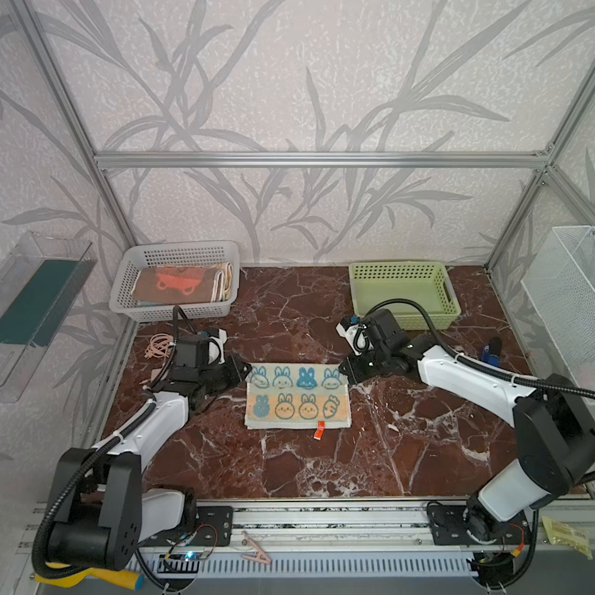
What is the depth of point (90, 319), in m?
0.997
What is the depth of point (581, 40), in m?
0.784
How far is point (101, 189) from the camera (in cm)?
100.8
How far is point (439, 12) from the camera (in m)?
0.749
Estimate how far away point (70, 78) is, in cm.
83.1
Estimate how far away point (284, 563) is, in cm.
72.1
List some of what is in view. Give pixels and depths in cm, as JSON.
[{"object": "orange rabbit pattern towel", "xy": [223, 285], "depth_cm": 110.3}, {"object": "red orange towel in basket", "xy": [167, 284], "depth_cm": 110.8}, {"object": "yellow paper tag", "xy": [555, 532], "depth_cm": 74.1}, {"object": "pink clothespin", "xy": [261, 557], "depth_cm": 71.5}]
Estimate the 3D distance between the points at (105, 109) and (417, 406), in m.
1.066
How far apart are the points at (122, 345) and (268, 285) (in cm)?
47.6
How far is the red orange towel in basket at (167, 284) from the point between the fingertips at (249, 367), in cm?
40.6
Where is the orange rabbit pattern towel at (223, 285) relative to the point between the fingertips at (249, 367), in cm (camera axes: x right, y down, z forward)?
-10.9, -20.8, 20.2
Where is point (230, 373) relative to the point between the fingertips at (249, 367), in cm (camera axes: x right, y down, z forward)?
-2.7, -0.5, -10.0
